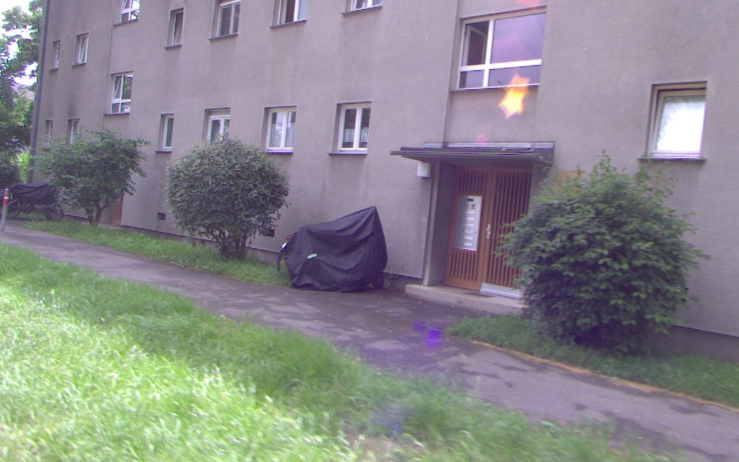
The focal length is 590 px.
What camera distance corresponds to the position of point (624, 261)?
18.8ft

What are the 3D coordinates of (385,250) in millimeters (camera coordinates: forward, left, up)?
(10414, -309, -334)

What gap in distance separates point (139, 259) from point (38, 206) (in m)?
10.0

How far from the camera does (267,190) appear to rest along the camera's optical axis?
36.8 ft

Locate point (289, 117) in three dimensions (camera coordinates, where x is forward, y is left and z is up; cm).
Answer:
(1351, 174, 244)

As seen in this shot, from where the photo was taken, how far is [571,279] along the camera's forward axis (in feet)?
20.0

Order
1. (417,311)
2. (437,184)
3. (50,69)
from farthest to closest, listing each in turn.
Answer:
(50,69)
(437,184)
(417,311)

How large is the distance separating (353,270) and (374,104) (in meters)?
3.46

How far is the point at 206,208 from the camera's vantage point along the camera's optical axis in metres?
10.8

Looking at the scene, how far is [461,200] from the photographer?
411 inches

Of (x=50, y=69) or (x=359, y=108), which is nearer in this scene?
(x=359, y=108)

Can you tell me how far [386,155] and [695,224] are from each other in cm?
569

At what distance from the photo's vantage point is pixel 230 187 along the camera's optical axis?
35.4 feet

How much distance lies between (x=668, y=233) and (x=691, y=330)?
73.4 inches

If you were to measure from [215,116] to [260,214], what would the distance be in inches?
214

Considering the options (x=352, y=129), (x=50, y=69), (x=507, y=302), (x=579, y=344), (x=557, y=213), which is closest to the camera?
(x=557, y=213)

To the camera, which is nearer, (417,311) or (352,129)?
(417,311)

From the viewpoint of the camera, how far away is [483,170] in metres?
10.2

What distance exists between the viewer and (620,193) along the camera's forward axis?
5.90 metres

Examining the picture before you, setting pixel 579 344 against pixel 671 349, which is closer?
pixel 579 344

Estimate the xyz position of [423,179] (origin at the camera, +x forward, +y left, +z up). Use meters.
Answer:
(10.40, -0.98, 0.88)

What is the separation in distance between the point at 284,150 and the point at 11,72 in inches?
961

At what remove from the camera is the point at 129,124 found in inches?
727
